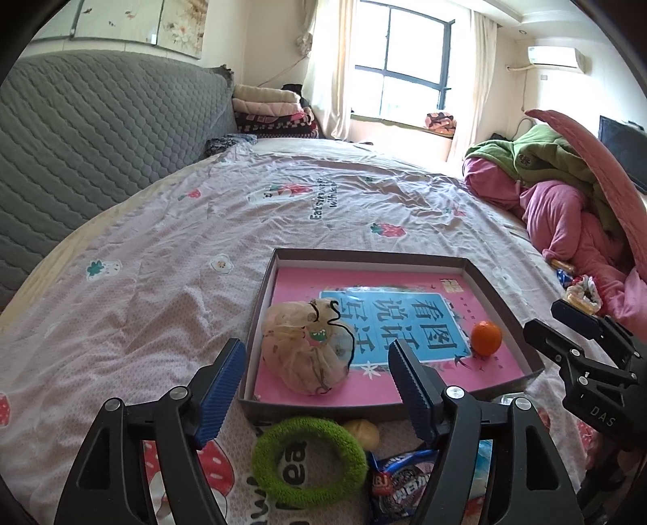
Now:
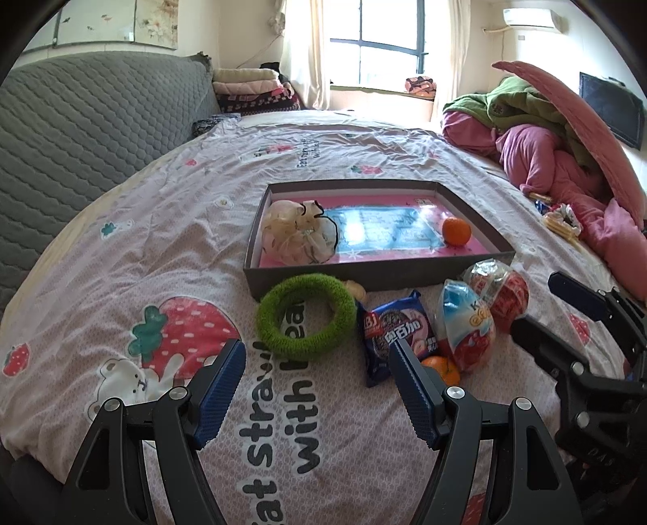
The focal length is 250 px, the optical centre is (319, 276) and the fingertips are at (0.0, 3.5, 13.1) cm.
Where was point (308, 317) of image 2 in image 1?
[309, 455]
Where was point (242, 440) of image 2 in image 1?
out of view
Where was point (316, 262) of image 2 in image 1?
[325, 393]
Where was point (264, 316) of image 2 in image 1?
[261, 462]
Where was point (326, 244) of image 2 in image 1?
[339, 364]
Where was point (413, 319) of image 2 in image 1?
[427, 472]
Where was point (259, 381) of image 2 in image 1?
[253, 519]
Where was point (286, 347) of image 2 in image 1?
[284, 498]
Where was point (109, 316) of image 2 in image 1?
[87, 407]
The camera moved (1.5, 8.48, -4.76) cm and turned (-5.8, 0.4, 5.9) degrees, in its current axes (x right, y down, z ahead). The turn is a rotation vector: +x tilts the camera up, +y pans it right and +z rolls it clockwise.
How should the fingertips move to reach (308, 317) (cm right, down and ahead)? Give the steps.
Match in image 1: (309, 455)
Lens distortion: too large to triangulate
Depth ~ 21.6 cm
Right of the camera = (x - centre x) * depth / focal length = (308 - 319) * 21.6 / 250 = -1.0 cm
Down from the camera = (y - centre y) * depth / focal length = (317 - 276) * 21.6 / 250 = 3.5 cm
Offset = (right, down, depth) - fingertips = (-1.0, 3.5, 21.6) - (0.0, 3.5, 13.1) = (-1.0, 0.0, 8.5) cm
If I closed now, would that point be between the fingertips? no
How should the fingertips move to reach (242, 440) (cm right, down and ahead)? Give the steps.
Match in image 1: out of view, so can't triangulate
Depth ~ 13.5 cm
Right of the camera ~ -5.2 cm
Down from the camera ~ 10.9 cm
Offset = (right, down, depth) - fingertips = (-5.2, 10.9, 13.5) - (0.0, 3.5, 13.1) = (-5.2, 7.4, 0.4) cm
If I closed now, would that point be between the fingertips? no
